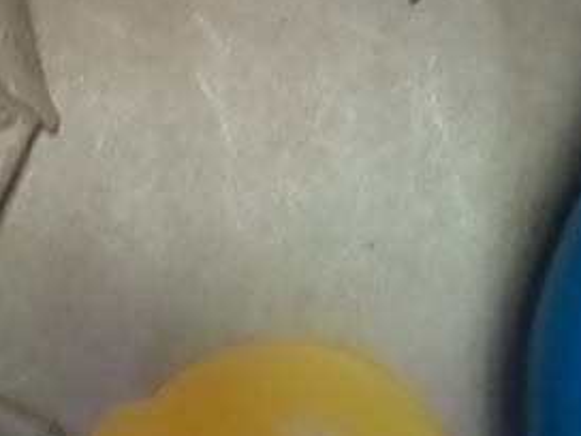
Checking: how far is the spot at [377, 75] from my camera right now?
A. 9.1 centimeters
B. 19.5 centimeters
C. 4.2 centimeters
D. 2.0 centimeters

A

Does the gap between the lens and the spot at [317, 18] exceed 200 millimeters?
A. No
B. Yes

A

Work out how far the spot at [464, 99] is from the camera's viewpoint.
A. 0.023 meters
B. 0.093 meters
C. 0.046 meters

B

